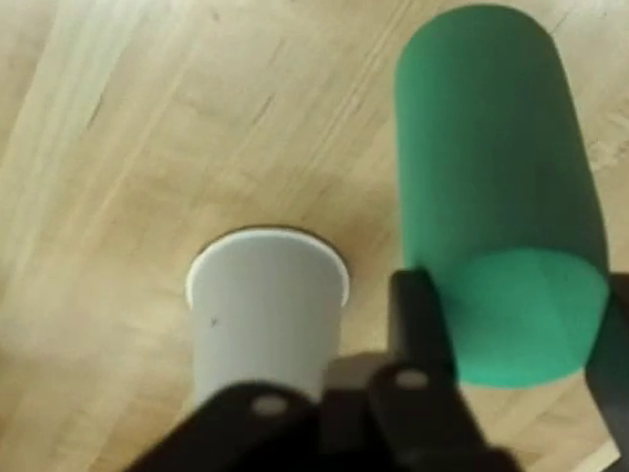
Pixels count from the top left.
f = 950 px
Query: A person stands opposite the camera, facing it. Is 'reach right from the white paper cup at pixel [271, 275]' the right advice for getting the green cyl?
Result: No
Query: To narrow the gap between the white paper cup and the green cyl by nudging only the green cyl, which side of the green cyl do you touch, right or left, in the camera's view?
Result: Right
